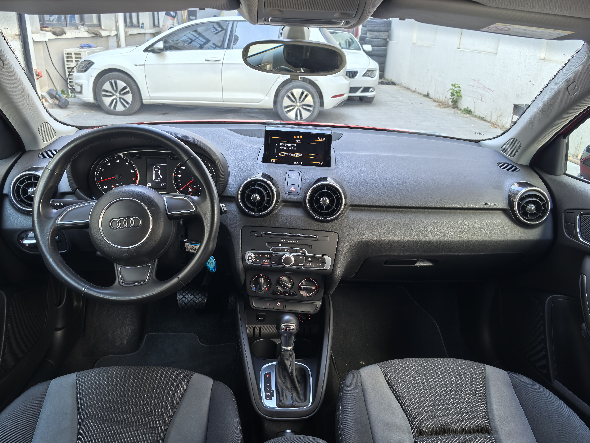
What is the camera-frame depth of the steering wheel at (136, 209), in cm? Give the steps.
Edge pixels: (32, 210), (220, 212)
True size across the view ≈ 39.4 cm
Apparent size = √((220 − 32)² + (212 − 210)²) = 188 px
Focal length ≈ 460 px
Distance from the camera = focal length × true size / apparent size = 460 × 39.4 / 188 = 96.4 cm
